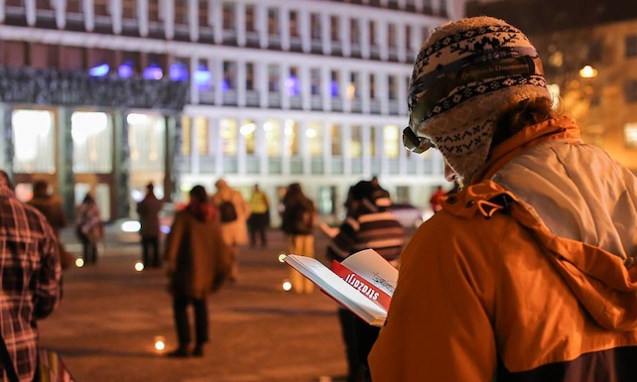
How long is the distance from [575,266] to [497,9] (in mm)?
64662

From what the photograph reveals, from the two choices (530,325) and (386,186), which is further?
(386,186)

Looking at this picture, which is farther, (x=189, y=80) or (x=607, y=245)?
(x=189, y=80)

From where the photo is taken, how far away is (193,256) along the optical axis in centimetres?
968

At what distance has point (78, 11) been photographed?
48.2 m

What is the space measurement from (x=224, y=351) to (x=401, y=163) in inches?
2051

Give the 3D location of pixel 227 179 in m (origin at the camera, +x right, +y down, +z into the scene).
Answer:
(-5.55, -0.73, 53.44)

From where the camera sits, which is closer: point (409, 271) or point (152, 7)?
point (409, 271)

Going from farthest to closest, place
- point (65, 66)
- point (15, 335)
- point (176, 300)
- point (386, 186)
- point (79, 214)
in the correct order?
1. point (386, 186)
2. point (65, 66)
3. point (79, 214)
4. point (176, 300)
5. point (15, 335)

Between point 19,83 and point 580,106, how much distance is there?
2970 cm

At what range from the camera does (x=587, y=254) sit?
156cm

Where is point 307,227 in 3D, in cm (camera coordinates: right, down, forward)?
(-21, 67, 1605)

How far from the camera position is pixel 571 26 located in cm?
4362

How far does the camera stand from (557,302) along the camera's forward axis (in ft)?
5.01

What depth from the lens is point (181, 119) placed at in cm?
4981

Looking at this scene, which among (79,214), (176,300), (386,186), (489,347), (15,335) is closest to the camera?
(489,347)

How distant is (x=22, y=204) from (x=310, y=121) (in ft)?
173

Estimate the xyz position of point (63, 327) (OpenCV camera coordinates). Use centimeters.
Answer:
(-337, 181, 1158)

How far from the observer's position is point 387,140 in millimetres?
60812

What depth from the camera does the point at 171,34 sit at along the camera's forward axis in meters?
51.3

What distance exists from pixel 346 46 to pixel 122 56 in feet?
52.8

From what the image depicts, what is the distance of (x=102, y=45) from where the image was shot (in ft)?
161

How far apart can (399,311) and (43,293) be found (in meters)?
3.15
